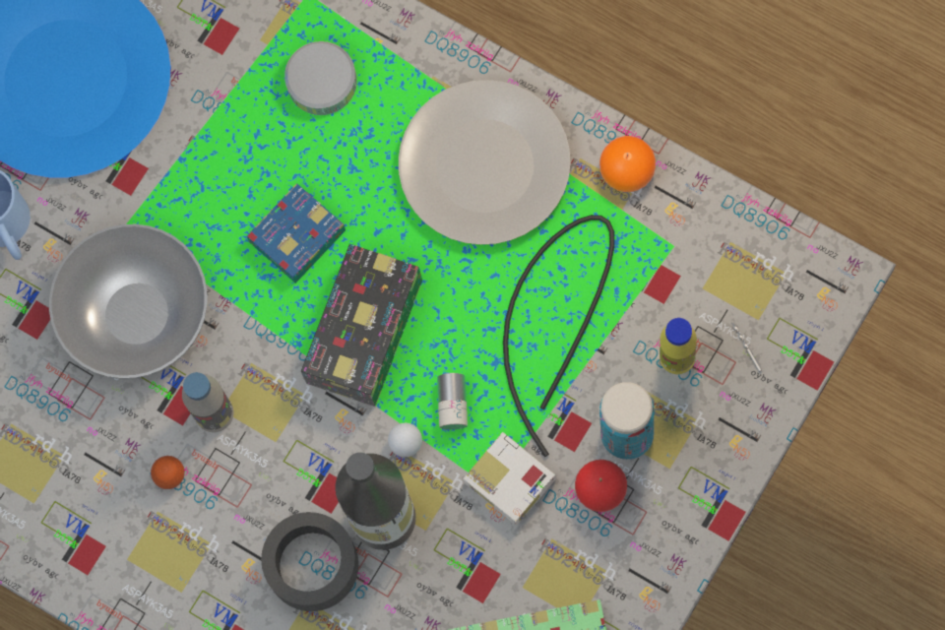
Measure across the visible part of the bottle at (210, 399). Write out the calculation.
True size ≈ 4.5 cm
Endpoints: (190, 412), (224, 391)
Size in the image = √((224 - 190)² + (412 - 391)²) = 40 px
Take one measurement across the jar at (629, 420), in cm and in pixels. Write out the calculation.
True size ≈ 6.1 cm
Endpoints: (599, 420), (654, 420)
Size in the image = 654 - 599 = 55 px
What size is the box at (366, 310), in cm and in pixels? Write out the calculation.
True size ≈ 17.2 cm
Endpoints: (336, 393), (387, 256)
Size in the image = √((387 - 336)² + (393 - 256)²) = 146 px
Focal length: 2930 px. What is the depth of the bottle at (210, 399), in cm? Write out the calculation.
Depth = focal length × true size / size in the image = 2930 × 4.5 / 40 = 329.6 cm
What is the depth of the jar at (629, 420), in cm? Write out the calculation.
Depth = focal length × true size / size in the image = 2930 × 6.1 / 55 = 325.0 cm
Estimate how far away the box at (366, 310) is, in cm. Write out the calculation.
Depth = focal length × true size / size in the image = 2930 × 17.2 / 146 = 345.2 cm
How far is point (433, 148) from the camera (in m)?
3.524
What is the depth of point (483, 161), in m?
3.519
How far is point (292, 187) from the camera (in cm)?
349.8
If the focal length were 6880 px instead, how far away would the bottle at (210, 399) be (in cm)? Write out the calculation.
Depth = focal length × true size / size in the image = 6880 × 4.5 / 40 = 774.0 cm
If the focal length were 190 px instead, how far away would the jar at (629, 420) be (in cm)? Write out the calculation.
Depth = focal length × true size / size in the image = 190 × 6.1 / 55 = 21.1 cm
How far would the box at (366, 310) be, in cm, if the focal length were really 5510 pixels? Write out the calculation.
Depth = focal length × true size / size in the image = 5510 × 17.2 / 146 = 649.1 cm
